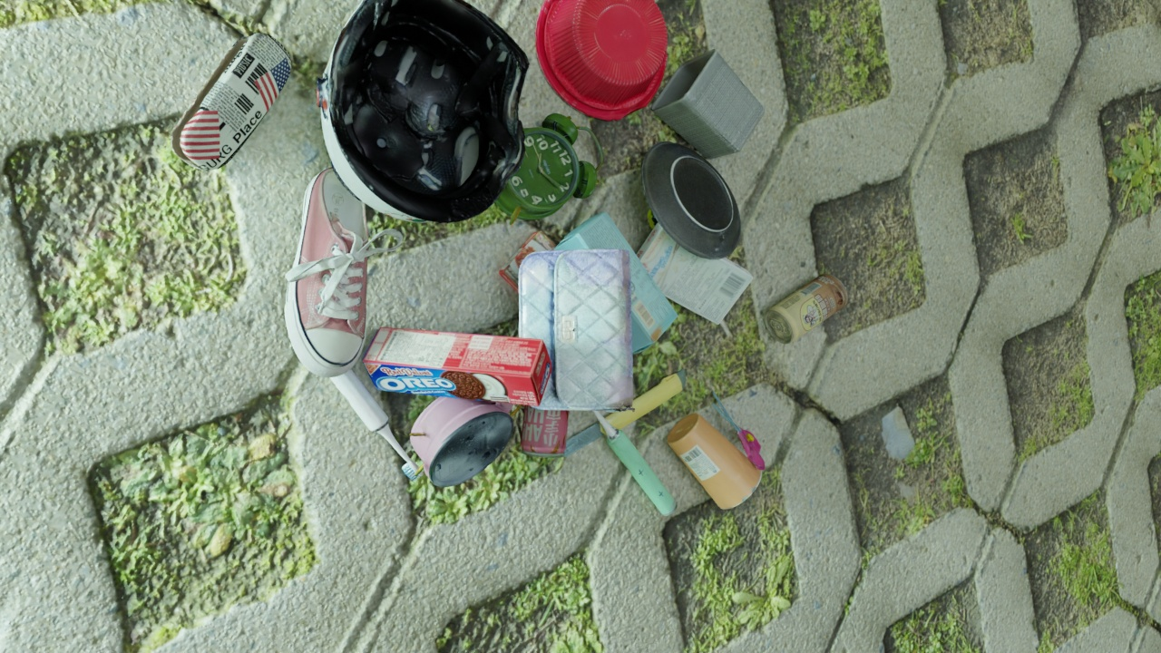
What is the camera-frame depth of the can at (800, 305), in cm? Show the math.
Opposite edges: (768, 333), (843, 285)
True size across the line of sight ≈ 12.8 cm
Size in pixels = √((843 - 768)² + (333 - 285)²) = 89 px
Focal length ≈ 830 px
Depth = focal length · true size / size in pixels = 830 · 12.8 / 89 = 119.4 cm
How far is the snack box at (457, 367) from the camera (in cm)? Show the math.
Opposite edges: (363, 357), (551, 376)
True size across the line of sight ≈ 21.3 cm
Size in pixels = √((551 - 363)² + (376 - 357)²) = 189 px
Depth = focal length · true size / size in pixels = 830 · 21.3 / 189 = 93.5 cm
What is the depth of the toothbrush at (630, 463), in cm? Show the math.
Opposite edges: (595, 411), (672, 512)
True size across the line of sight ≈ 16.8 cm
Size in pixels = √((672 - 595)² + (512 - 411)²) = 127 px
Depth = focal length · true size / size in pixels = 830 · 16.8 / 127 = 109.8 cm
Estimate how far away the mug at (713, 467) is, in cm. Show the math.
Opposite edges: (676, 423), (748, 497)
True size across the line of sight ≈ 14.2 cm
Size in pixels = √((748 - 676)² + (497 - 423)²) = 103 px
Depth = focal length · true size / size in pixels = 830 · 14.2 / 103 = 114.4 cm
